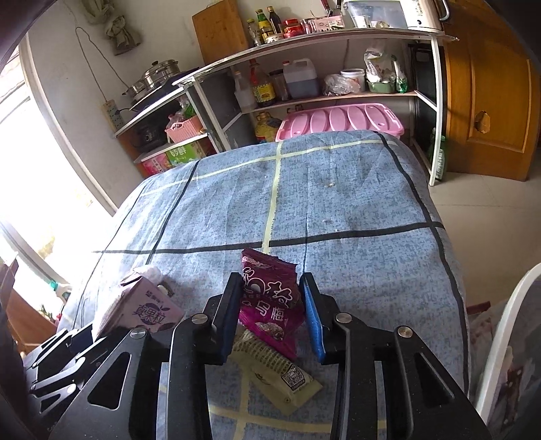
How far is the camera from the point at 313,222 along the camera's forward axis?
0.19 meters

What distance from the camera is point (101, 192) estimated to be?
998mm

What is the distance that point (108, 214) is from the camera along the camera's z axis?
3.577ft

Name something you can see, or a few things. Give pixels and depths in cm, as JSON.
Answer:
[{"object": "magenta snack packet", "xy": [271, 305], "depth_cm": 11.5}, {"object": "tan wrapper", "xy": [281, 372], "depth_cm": 10.8}]

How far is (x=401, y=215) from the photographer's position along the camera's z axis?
166 millimetres

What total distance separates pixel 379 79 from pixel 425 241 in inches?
38.70

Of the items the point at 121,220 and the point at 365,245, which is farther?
the point at 121,220

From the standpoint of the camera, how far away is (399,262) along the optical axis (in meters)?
0.14

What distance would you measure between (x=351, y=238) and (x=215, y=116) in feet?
3.01

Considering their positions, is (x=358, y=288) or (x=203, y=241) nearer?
(x=358, y=288)

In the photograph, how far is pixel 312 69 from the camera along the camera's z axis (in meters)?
0.79

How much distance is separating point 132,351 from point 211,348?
0.03m

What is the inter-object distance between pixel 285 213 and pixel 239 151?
190 mm

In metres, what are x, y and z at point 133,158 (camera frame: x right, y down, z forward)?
(-0.925, -0.468, 1.143)

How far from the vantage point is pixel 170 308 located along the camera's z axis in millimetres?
147

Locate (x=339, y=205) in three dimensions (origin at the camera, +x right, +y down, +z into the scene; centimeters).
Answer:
(6.9, -2.1, 19.6)

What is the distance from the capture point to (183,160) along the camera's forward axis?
1130mm

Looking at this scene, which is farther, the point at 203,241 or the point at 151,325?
the point at 203,241
